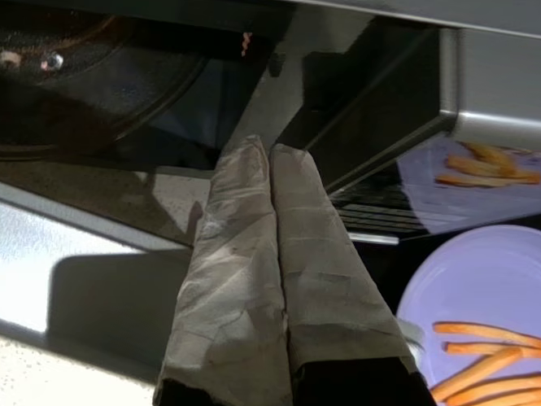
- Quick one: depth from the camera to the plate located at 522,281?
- 45.0 cm.
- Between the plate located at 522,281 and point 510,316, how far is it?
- 3.0 cm.
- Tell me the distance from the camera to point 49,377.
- 37.5 cm.
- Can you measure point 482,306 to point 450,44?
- 32.5 cm.
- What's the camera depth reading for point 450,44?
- 16.6 cm.
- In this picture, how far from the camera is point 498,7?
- 17.0 cm.
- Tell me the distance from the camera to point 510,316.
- 44.5 cm.
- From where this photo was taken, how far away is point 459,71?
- 16.6 cm.
